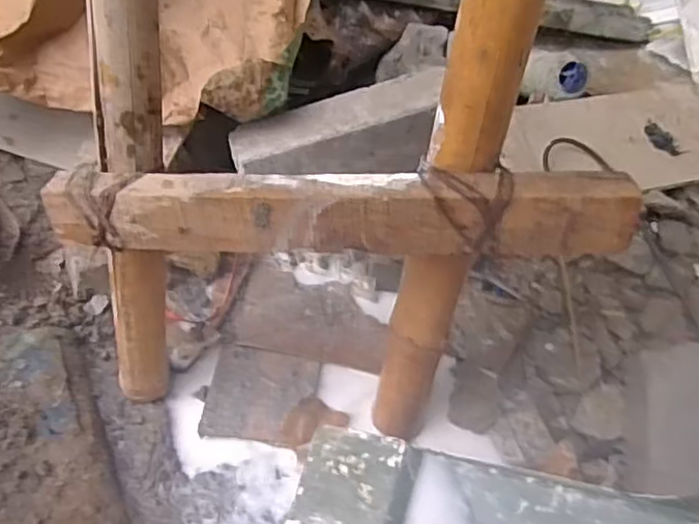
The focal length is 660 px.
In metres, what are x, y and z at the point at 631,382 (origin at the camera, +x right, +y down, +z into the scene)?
(0.295, 0.129, 0.730)

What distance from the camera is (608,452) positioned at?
70.4 centimetres

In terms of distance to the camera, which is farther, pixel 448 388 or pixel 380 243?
pixel 448 388

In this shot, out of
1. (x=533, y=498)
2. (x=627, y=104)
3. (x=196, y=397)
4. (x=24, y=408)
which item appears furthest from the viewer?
(x=627, y=104)

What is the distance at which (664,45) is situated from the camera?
112.2 cm

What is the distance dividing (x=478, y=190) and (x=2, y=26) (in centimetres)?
59.1

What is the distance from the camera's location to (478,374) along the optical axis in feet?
2.571

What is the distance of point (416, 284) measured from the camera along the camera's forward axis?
62.1 centimetres

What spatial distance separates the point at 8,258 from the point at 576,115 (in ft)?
2.519

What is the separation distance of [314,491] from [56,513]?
0.844 feet

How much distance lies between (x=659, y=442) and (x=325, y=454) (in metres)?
0.307

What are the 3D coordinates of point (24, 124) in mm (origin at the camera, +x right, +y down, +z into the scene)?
(-451, -189, 883)

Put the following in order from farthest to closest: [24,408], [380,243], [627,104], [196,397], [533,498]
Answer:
[627,104] → [196,397] → [24,408] → [533,498] → [380,243]

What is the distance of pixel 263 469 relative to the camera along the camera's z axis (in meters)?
0.720

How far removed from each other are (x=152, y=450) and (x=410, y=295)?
33.0 centimetres

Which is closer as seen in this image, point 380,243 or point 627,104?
point 380,243

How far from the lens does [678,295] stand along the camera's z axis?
80.6 centimetres

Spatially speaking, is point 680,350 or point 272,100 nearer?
point 680,350

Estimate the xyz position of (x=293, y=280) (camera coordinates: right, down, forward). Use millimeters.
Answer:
(-76, 24, 859)

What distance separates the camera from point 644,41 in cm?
114.3

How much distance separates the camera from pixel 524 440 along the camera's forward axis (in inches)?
28.77

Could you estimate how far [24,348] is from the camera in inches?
28.40

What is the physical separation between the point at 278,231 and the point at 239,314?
0.995 ft
